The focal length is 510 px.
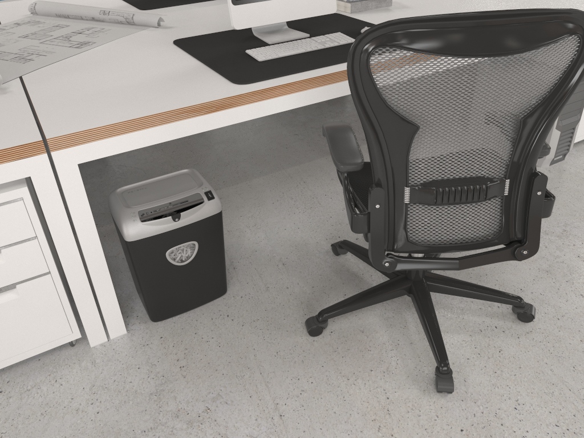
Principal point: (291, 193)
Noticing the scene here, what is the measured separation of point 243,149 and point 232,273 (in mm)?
1120

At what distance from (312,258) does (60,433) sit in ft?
3.52

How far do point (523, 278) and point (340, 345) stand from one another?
0.79 m

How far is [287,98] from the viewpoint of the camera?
66.4 inches

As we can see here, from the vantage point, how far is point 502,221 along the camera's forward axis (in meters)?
1.46

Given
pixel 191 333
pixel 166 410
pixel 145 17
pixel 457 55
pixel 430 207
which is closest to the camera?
pixel 457 55

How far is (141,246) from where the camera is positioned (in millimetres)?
1616

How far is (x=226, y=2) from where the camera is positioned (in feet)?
9.33

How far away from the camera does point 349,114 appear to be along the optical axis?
3373 millimetres

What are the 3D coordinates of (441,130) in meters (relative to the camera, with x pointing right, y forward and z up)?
(0.37, 1.25, 0.15)

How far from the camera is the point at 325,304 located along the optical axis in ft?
6.12

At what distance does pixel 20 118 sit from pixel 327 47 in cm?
111

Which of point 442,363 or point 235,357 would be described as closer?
point 442,363

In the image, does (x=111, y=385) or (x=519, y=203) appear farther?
(x=111, y=385)

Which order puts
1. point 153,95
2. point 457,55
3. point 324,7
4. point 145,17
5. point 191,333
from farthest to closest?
point 145,17
point 324,7
point 191,333
point 153,95
point 457,55

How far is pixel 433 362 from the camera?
1.62 m

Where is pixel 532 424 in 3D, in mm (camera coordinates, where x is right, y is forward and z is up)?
(680, 1430, -654)

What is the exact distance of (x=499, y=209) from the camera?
149 centimetres

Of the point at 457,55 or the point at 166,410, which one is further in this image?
the point at 166,410

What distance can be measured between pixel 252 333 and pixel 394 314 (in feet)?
1.67

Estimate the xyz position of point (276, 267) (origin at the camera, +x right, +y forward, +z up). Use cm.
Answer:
(-6, 206, -30)

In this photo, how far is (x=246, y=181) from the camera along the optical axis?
2664 mm

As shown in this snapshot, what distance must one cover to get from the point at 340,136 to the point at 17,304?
1094mm
